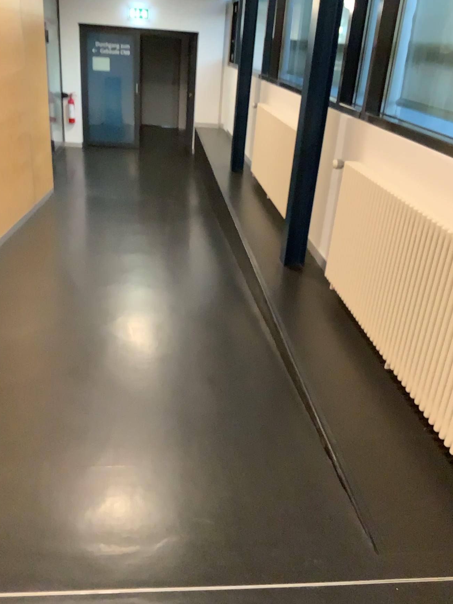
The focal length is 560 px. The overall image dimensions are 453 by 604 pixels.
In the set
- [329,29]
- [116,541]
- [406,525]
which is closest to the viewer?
[116,541]

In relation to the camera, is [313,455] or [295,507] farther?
[313,455]

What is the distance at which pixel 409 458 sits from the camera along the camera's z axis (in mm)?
2212

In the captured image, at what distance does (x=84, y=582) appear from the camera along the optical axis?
160cm

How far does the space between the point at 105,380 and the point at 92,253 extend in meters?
2.24

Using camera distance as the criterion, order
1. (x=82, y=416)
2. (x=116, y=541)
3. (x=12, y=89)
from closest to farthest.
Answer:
(x=116, y=541), (x=82, y=416), (x=12, y=89)

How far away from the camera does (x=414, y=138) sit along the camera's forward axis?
274 centimetres

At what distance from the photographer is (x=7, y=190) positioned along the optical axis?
15.8ft

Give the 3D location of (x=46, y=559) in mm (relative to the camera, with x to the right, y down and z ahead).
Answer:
(-543, 774, 1665)

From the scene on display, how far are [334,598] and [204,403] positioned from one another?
44.5 inches

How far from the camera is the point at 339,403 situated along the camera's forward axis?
253 cm

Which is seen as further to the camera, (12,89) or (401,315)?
(12,89)

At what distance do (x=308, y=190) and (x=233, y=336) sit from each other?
127 centimetres

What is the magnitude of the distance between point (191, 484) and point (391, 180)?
1.84 m

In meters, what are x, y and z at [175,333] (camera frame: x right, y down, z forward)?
(-0.30, 0.19, 3.31)

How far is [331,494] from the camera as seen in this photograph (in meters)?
2.02

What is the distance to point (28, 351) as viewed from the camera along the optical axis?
2.96 m

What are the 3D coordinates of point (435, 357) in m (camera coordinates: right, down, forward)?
(0.83, 0.22, 2.23)

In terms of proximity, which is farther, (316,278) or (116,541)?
(316,278)

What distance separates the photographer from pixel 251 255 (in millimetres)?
4332

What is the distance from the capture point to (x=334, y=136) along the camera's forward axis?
3.90 metres

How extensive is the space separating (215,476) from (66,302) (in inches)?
77.6

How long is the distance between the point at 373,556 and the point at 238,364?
4.51 feet
